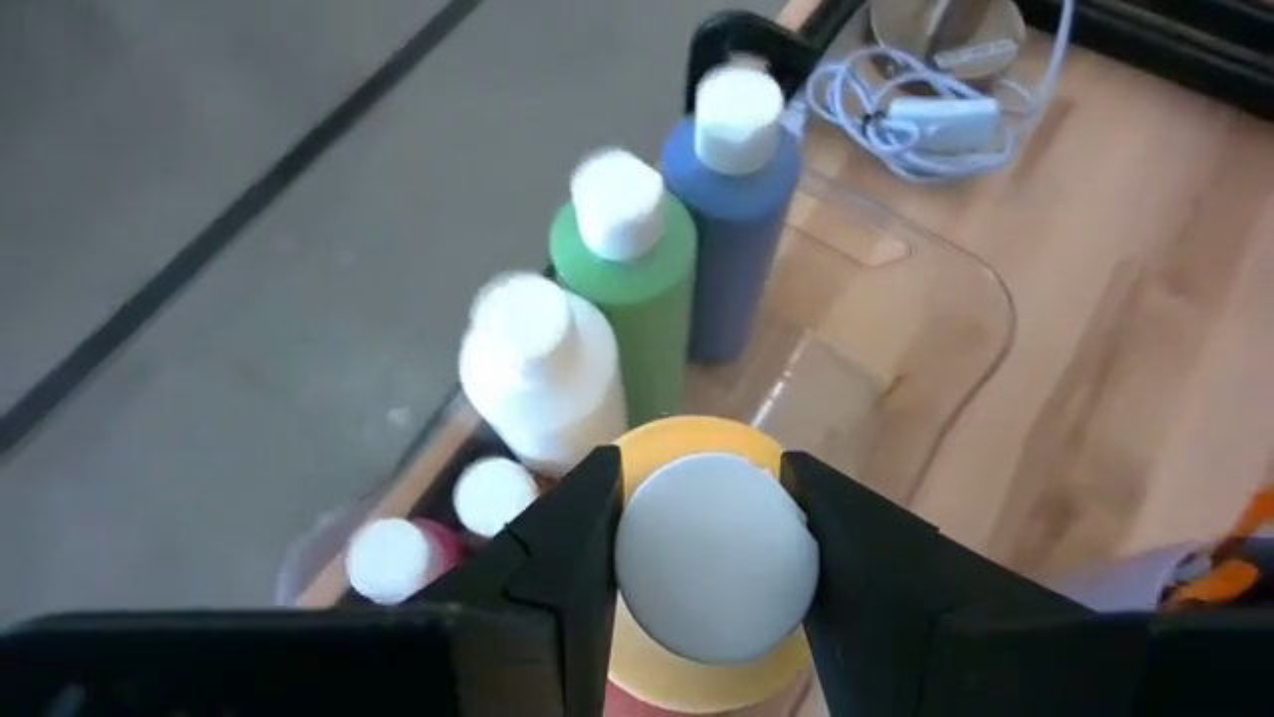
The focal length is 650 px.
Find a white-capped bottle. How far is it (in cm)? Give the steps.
Location: (542, 387)
Endpoints: (479, 410), (607, 323)
Apparent size = sqrt((607 - 479)**2 + (410 - 323)**2) = 155 px
Physical size ~ 4.8 cm
Distance from the camera = focal length * physical size / apparent size = 650 * 4.8 / 155 = 20.1 cm
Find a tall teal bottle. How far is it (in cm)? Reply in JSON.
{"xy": [622, 236], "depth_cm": 19.4}
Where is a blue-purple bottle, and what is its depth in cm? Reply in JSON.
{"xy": [731, 152], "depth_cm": 20.7}
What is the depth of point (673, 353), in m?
0.268
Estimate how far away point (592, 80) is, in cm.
155.7
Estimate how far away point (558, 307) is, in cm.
17.8
